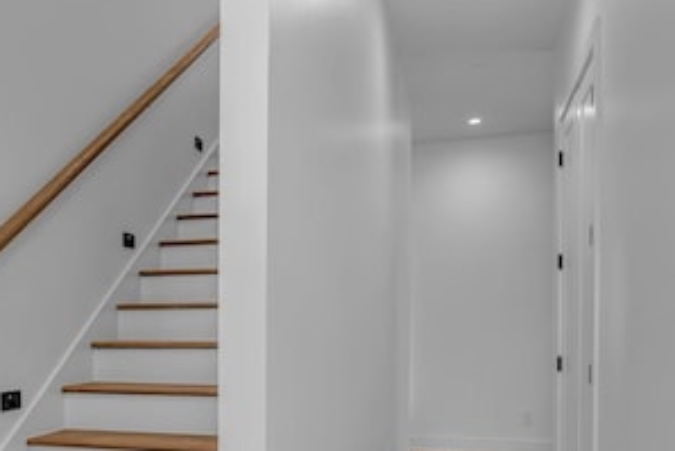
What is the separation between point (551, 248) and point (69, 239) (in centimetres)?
463

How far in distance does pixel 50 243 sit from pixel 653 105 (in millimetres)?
2062

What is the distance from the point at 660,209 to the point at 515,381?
14.6ft

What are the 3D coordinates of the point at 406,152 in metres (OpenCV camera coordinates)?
(0.44, -0.46, 5.19)

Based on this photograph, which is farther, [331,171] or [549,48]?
[549,48]

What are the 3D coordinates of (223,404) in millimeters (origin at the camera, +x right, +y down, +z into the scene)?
(-254, 396, 1595)

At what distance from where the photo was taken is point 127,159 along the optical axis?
3464 millimetres

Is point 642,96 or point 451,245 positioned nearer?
point 642,96

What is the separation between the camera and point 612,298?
279cm

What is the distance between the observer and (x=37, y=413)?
2.54 metres

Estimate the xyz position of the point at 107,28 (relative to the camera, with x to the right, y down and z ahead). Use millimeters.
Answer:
(-1027, -863, 3337)

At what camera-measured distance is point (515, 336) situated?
21.2 feet

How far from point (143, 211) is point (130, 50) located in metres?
0.75

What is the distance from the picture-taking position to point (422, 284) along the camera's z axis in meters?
6.68

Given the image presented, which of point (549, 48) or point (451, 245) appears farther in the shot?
point (451, 245)

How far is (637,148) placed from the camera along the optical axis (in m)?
2.51

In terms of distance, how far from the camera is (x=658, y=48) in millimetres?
2304

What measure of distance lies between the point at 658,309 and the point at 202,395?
1446mm

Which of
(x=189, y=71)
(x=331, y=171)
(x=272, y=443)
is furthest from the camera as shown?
(x=189, y=71)

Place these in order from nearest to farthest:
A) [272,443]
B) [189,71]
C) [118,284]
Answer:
[272,443] < [118,284] < [189,71]

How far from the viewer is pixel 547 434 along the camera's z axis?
631 centimetres

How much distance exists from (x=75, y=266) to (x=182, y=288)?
63cm

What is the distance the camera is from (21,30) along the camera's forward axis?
2.66 metres
